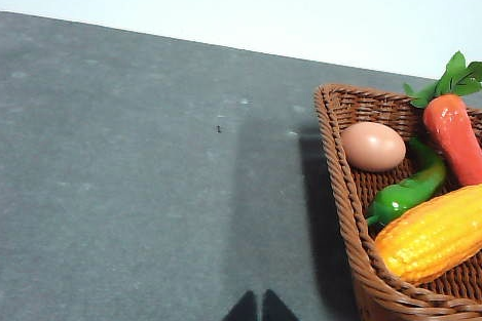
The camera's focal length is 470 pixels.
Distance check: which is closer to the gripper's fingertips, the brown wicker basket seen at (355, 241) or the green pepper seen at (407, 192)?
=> the brown wicker basket
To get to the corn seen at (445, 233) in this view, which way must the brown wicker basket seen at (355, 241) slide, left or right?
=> right
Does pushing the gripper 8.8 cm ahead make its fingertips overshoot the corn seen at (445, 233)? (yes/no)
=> no
